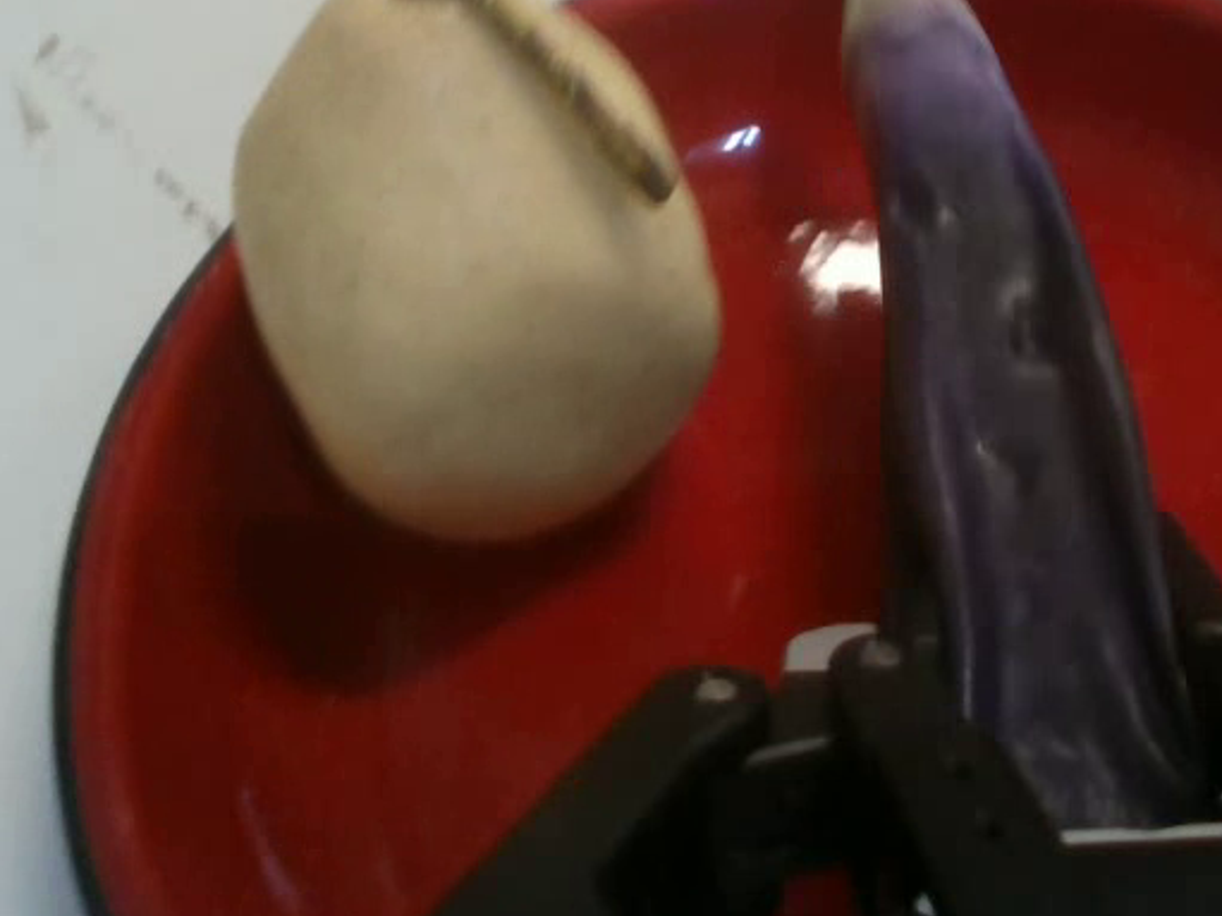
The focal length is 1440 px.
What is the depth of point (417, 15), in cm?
19.5
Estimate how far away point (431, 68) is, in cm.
19.2
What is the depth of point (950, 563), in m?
0.167
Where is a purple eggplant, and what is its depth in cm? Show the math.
Position in the image: (1019, 479)
Edge pixels: (886, 403), (1118, 355)
Span in pixels = sqrt((1118 - 886)^2 + (403 - 355)^2) = 237 px
True span ≈ 2.9 cm
Distance from the camera = focal length * true span / span in pixels = 1440 * 2.9 / 237 = 17.6 cm
